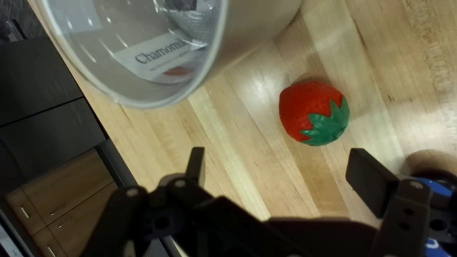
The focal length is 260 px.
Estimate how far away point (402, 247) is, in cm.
7.2
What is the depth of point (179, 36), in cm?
16.2
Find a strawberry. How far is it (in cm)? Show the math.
Position in the image: (313, 104)
Edge pixels: (280, 118), (349, 109)
Size in the image = √((349 - 280)² + (118 - 109)²) = 70 px
True size ≈ 4.4 cm
Depth = focal length · true size / size in the image = 260 · 4.4 / 70 = 16.3 cm
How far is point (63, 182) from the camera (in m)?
2.148
